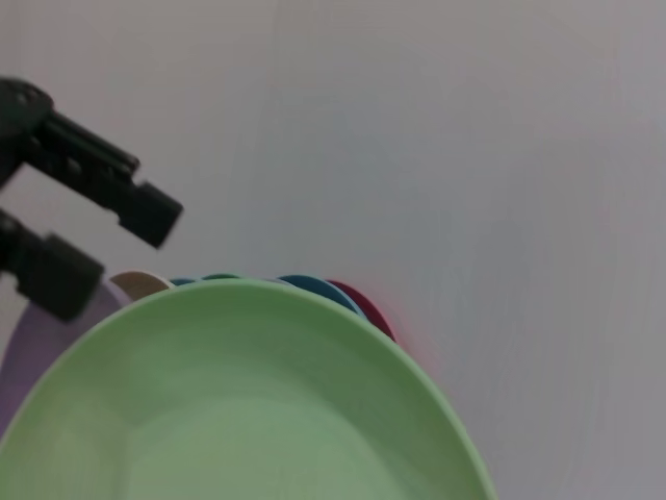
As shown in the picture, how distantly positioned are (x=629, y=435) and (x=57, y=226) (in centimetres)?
54.6

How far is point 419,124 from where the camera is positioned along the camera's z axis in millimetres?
491

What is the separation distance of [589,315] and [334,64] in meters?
0.283

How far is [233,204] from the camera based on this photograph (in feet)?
1.853

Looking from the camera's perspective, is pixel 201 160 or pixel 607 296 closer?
pixel 607 296

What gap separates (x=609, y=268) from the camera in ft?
1.374

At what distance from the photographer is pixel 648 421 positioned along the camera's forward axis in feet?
1.314

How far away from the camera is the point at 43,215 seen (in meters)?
0.651

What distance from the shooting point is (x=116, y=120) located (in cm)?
62.0

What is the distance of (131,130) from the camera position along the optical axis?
611 mm

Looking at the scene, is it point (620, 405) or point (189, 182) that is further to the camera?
point (189, 182)

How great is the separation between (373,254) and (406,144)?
0.297ft

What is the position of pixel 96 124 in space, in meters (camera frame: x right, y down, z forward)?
(-0.240, -0.125, 0.627)

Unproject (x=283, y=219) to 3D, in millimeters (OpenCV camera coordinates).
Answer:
(-49, -28, 542)

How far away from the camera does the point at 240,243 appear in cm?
55.9

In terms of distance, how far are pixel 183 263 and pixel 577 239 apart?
0.342 metres

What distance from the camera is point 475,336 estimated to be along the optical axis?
0.455m

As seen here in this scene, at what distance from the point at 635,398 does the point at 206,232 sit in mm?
370

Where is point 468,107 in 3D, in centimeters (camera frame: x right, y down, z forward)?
(9.6, -10.8, 47.4)

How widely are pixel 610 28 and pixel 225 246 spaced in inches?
13.71
